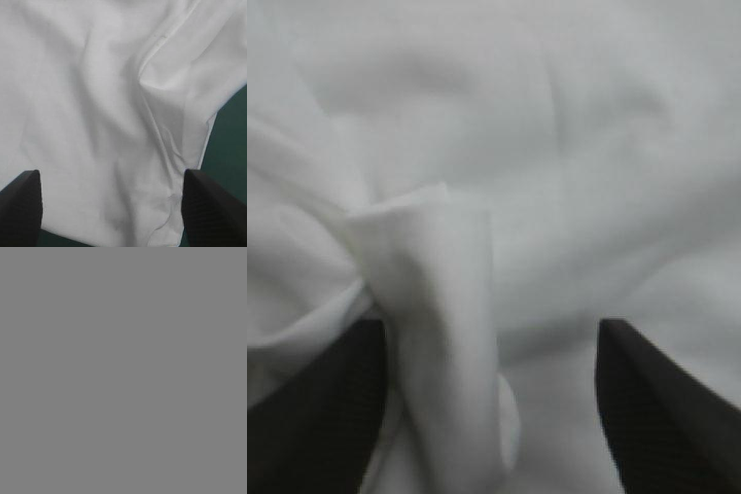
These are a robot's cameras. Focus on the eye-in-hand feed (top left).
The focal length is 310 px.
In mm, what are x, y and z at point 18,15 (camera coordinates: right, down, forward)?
(-91, -94, 261)

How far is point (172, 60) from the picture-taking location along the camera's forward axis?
0.798 ft

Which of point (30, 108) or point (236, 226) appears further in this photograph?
point (30, 108)

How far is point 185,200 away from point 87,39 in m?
0.176

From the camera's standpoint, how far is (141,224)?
21.9 centimetres

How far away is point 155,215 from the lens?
22.0 cm

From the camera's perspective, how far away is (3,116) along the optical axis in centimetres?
26.4

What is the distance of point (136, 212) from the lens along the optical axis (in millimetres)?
222

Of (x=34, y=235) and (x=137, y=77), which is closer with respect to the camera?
(x=34, y=235)

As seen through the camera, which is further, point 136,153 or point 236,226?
point 136,153

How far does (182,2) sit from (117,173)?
0.144m

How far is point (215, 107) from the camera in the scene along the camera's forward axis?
20.1 cm

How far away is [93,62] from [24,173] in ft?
0.513

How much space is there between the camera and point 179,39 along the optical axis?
0.243 m

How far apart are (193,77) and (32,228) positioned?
0.564 feet

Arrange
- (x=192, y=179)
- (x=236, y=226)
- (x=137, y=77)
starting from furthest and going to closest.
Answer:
(x=137, y=77)
(x=192, y=179)
(x=236, y=226)

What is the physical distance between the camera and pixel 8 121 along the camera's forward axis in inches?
10.37

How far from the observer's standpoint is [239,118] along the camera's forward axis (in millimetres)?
247

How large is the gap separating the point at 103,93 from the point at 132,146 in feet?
0.164

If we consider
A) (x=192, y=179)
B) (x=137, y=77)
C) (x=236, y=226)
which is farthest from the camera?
(x=137, y=77)

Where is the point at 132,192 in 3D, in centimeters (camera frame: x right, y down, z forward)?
(0.6, 5.0, 22.8)

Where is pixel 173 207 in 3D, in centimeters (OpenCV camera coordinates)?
(3.6, 6.1, 22.8)

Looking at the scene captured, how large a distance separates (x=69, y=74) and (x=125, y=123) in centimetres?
6.5
